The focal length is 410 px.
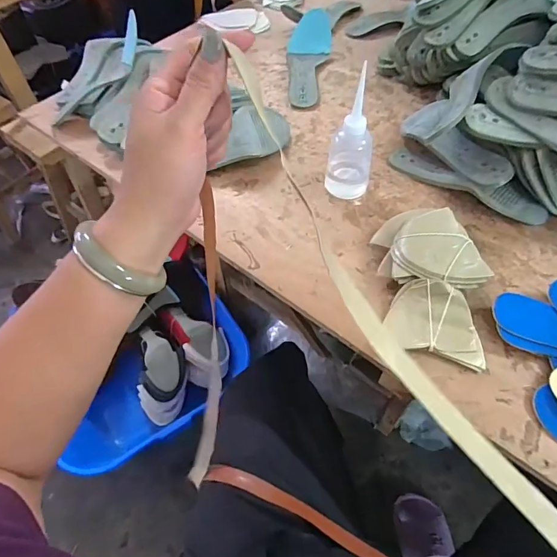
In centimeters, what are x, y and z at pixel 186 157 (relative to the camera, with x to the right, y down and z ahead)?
(-5.9, -7.8, 26.6)

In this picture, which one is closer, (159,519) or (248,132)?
(248,132)

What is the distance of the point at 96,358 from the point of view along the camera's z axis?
0.306 metres

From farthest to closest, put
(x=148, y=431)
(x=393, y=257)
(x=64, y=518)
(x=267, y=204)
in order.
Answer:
(x=148, y=431) > (x=64, y=518) > (x=267, y=204) > (x=393, y=257)

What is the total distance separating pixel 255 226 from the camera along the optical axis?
23.52 inches

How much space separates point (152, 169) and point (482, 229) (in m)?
0.492

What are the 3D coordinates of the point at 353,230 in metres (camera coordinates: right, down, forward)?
(0.107, -0.069, 0.588)

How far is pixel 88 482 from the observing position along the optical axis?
1.011 meters

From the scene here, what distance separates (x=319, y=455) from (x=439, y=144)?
0.495 m

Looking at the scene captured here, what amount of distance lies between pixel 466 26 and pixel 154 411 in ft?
3.463

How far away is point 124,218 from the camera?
271mm

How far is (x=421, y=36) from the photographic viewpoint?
2.273ft

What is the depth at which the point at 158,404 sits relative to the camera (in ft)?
3.507

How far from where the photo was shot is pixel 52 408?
294 mm

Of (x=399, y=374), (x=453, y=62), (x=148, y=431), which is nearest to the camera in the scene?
(x=399, y=374)

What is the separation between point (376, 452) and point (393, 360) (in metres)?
0.877

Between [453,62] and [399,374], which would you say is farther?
[453,62]

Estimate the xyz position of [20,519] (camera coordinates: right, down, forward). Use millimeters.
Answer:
(-157, 146, 251)

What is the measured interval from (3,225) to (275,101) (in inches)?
49.93

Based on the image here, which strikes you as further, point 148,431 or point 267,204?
point 148,431

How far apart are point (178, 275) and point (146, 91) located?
0.944 meters

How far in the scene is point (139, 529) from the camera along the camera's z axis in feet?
3.275

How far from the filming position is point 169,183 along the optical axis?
27.0cm
